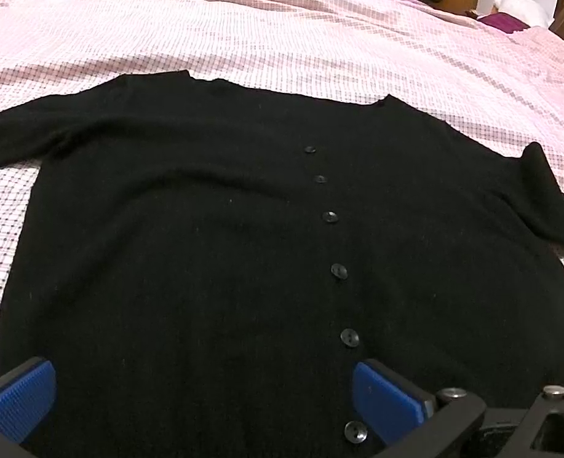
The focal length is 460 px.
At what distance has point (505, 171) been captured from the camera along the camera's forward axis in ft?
1.61

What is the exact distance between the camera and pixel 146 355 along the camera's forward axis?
22.0 centimetres

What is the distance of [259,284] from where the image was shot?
277 millimetres

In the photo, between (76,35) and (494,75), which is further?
(494,75)

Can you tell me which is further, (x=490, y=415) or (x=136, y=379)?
(x=136, y=379)

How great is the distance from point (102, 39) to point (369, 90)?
1.297 feet

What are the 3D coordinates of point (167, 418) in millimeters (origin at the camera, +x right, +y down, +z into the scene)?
(-51, 88, 194)

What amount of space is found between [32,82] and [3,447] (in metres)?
0.51

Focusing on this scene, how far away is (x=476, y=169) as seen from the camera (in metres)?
0.48

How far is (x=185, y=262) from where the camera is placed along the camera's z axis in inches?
11.03

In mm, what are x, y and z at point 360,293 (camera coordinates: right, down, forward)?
(51, 41, 289)

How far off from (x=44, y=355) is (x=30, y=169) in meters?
0.18

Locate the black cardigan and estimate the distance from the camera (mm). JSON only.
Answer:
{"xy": [205, 252], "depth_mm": 291}

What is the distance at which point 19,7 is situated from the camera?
0.74 m

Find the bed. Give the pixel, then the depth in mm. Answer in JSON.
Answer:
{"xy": [267, 24], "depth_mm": 830}

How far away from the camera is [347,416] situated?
217 mm

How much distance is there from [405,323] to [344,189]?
145 mm

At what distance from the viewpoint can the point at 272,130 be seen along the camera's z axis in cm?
45.1
